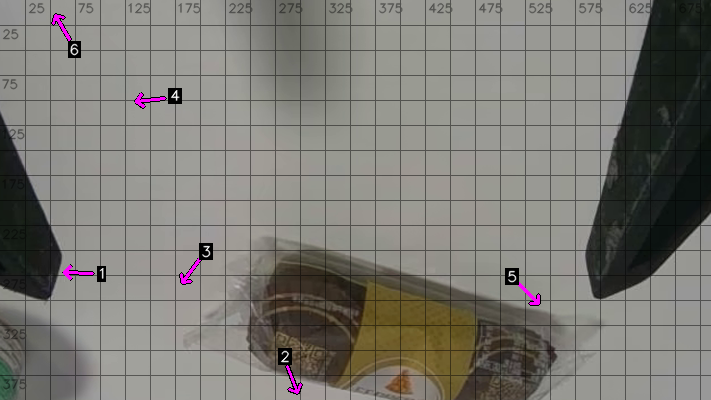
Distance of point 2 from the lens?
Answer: 29.7 cm
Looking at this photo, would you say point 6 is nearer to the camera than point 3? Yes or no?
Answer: Yes
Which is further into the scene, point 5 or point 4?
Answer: Point 5
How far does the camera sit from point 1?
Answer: 24.8 cm
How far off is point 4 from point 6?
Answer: 2.9 cm
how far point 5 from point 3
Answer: 13.0 cm
